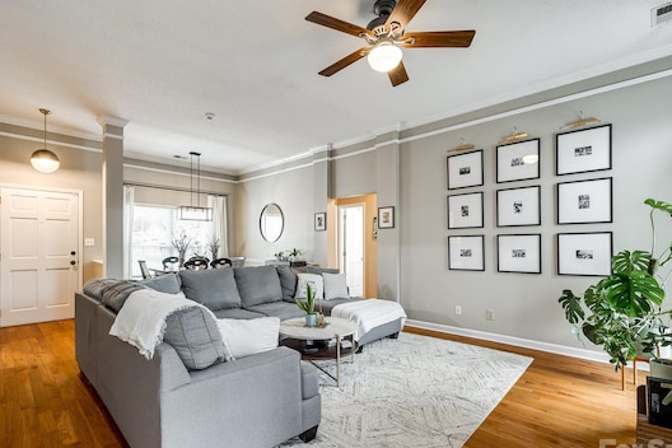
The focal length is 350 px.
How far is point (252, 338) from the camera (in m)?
1.956
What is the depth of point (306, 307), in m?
3.057
